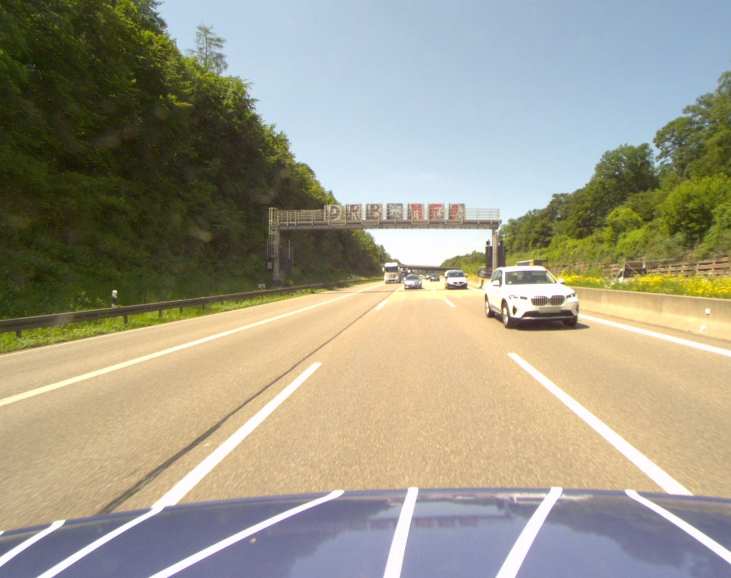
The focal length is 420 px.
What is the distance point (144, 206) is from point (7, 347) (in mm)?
22859

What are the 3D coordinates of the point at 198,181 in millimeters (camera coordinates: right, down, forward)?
(-14006, -9293, 38205)

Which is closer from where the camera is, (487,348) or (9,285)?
(487,348)

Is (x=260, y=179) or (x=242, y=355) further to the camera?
(x=260, y=179)

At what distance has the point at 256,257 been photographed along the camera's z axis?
47.3 metres

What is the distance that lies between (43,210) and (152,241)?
6.50 meters

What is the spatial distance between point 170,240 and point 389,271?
43.9 m

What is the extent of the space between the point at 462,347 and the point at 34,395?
7.41 meters

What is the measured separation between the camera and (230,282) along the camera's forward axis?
32592mm

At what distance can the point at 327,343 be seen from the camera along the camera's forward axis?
35.5ft

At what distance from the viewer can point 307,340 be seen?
455 inches

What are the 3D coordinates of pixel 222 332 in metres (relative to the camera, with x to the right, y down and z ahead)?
(-4.45, 1.36, 14.24)

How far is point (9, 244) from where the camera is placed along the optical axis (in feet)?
68.6

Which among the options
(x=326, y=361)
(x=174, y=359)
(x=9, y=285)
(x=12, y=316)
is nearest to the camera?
(x=326, y=361)

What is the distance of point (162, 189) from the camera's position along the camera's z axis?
3422 cm

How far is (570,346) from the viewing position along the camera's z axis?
870cm

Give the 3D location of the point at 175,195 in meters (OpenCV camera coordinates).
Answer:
(-16.03, -8.14, 38.59)

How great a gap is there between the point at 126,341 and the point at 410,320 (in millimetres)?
8593

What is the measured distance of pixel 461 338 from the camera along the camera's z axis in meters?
10.5

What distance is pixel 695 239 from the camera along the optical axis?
41.6m

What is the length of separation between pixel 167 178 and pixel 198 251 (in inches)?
359

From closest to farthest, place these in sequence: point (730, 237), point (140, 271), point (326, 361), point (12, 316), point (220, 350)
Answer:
point (326, 361)
point (220, 350)
point (12, 316)
point (140, 271)
point (730, 237)

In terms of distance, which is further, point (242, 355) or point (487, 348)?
point (242, 355)
